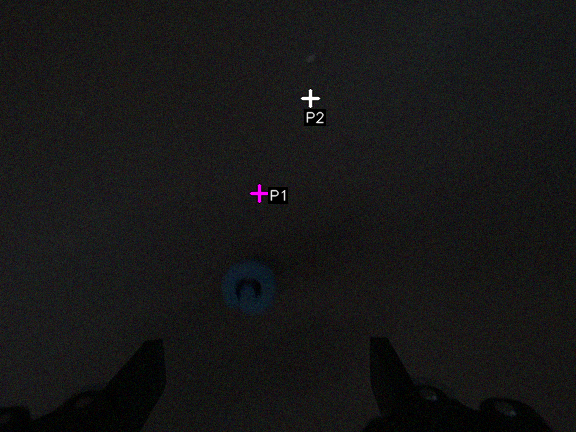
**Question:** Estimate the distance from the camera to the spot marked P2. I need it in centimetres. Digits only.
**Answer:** 19

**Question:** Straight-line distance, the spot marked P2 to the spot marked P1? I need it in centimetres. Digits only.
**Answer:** 6

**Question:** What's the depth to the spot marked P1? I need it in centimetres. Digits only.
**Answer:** 20

